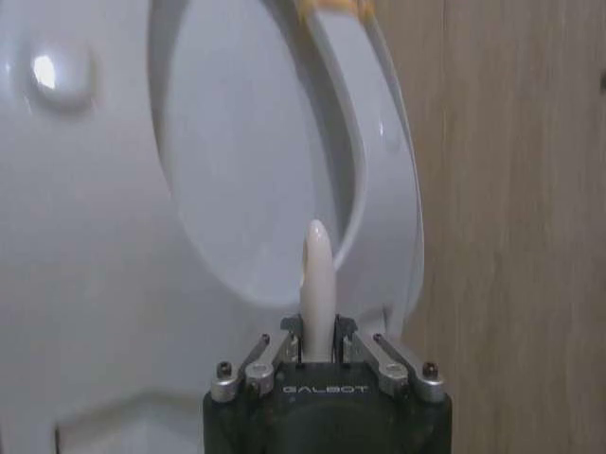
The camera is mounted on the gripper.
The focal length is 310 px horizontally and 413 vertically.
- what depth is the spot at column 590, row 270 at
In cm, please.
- 47.6cm
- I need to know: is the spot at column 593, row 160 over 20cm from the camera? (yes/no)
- yes
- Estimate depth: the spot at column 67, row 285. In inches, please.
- 6.4in
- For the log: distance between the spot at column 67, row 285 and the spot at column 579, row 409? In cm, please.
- 68.7cm
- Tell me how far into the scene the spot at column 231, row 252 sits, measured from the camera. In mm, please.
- 300mm
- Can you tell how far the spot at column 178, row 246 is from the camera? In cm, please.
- 20.2cm
